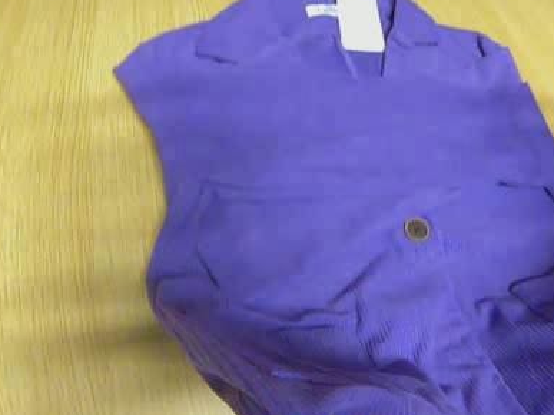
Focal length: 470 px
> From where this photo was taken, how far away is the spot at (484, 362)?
about 30.3 centimeters
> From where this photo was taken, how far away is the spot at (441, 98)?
about 45.5 centimeters
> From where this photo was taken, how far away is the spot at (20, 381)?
about 29.9 centimeters
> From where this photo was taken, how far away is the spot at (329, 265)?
about 36.0 centimeters
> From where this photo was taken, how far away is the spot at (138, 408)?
about 30.2 centimeters
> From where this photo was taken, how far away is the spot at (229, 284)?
about 34.6 centimeters
